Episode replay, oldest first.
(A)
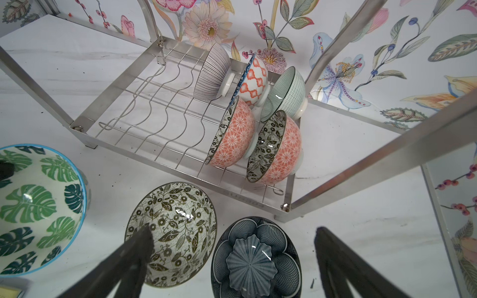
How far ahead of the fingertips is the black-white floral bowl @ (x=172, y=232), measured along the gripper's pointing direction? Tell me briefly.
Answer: Approximately 11.1 cm.
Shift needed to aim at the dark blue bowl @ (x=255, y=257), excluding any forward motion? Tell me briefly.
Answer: Move 3.7 cm right and 17.1 cm down to align with the dark blue bowl @ (x=255, y=257).
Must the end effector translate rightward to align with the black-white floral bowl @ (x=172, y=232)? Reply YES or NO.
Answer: NO
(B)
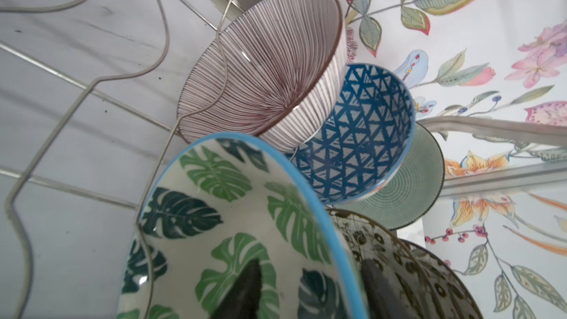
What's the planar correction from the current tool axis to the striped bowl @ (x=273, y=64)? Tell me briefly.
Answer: 2.5 cm left and 5.7 cm up, then it's aligned.
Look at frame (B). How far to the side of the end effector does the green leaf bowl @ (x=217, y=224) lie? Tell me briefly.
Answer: Around 4.4 cm left.
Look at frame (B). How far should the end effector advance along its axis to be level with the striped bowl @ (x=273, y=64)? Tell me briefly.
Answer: 12.0 cm or so.
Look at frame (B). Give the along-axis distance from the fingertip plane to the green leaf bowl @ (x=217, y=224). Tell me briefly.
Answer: 2.3 cm along the approach axis.
